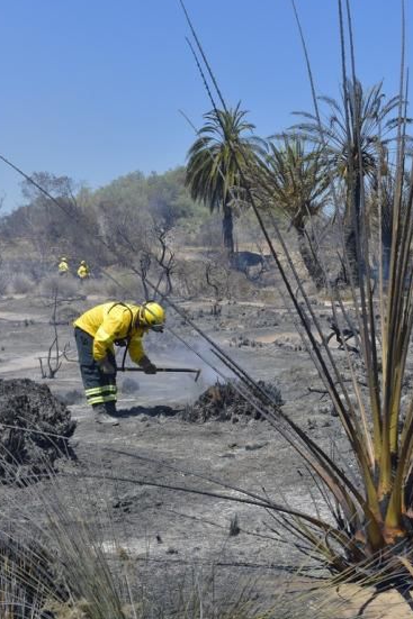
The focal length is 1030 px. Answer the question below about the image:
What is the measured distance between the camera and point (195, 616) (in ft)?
12.2

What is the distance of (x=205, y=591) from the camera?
4458 mm

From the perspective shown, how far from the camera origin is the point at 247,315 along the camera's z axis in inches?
1189

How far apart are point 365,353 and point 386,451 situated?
465 mm

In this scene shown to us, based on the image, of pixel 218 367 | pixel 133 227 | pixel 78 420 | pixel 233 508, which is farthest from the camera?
pixel 133 227

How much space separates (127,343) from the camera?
11.7 metres

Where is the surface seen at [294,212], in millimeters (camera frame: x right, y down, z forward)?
(449, -495, 5257)

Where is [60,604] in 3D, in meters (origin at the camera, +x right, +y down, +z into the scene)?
(-0.54, 1.10, 3.80)

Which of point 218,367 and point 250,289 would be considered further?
point 250,289

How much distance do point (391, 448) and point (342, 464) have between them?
118 inches

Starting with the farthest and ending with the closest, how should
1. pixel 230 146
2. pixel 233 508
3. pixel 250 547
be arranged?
pixel 233 508, pixel 250 547, pixel 230 146

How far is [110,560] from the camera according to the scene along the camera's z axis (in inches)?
195

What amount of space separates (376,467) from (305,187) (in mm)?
2053

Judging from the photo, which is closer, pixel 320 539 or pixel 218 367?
pixel 320 539

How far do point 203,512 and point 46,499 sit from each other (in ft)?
8.50

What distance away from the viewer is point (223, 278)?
37.9 meters

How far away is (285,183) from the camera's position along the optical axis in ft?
20.2

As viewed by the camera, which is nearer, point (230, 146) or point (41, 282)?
point (230, 146)

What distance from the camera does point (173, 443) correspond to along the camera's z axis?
9663 mm

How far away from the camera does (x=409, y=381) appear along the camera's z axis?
40.7 ft

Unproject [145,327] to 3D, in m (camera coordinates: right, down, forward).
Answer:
(-0.66, 0.20, 11.20)

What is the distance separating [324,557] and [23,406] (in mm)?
4323

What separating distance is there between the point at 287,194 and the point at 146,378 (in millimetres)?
10232
